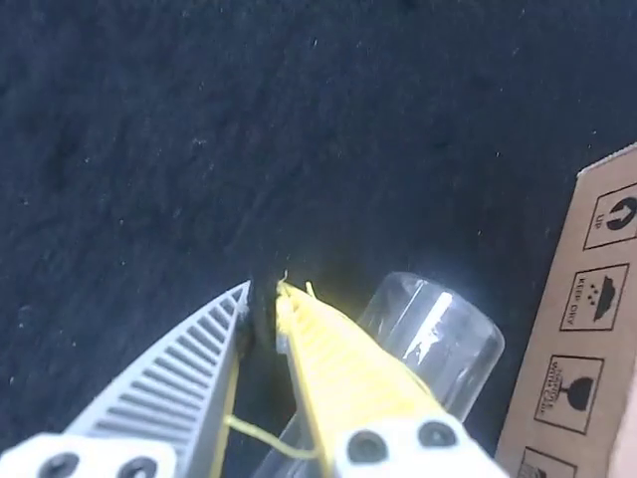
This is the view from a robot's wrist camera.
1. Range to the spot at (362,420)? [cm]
From where the picture was taken, the spot at (362,420) is about 8.3cm away.
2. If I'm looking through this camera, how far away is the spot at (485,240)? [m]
From the lens, the spot at (485,240) is about 0.177m away.
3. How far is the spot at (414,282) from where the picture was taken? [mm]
The distance between the lens and the spot at (414,282) is 141mm.
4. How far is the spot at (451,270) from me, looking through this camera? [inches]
The distance between the lens and the spot at (451,270) is 6.8in.
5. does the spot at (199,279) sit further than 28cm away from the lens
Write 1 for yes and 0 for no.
0
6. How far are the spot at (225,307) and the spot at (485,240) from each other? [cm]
The direct distance between the spot at (225,307) and the spot at (485,240) works out to 10.8cm.
